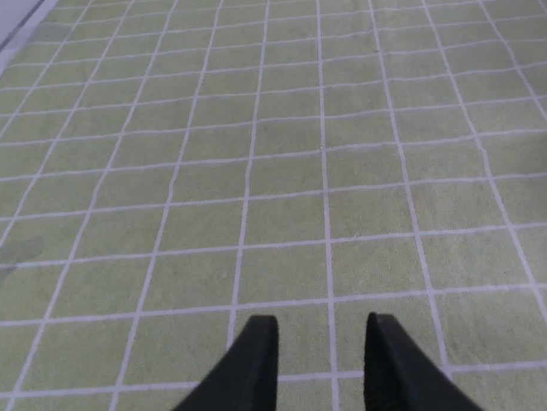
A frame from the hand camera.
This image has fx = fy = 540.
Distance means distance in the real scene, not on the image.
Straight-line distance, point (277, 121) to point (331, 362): 19.4 cm.
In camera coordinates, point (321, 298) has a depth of 26.2 cm.
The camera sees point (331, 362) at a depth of 23.6 cm.
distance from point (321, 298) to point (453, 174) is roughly 11.7 cm
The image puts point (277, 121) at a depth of 38.0 cm.
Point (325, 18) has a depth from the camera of 48.8 cm.
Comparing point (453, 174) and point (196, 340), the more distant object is point (453, 174).
